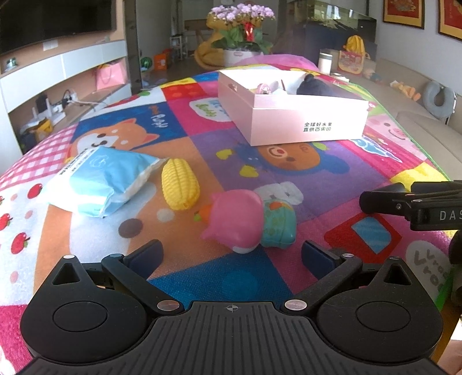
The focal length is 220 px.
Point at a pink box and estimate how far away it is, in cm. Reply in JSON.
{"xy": [273, 119], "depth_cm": 25.0}
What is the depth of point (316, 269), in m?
0.111
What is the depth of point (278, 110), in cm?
24.3
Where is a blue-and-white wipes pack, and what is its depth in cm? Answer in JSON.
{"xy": [93, 185], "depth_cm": 14.9}
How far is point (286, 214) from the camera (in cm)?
14.5
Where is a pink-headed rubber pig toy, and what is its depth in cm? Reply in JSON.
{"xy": [241, 221], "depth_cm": 13.9}
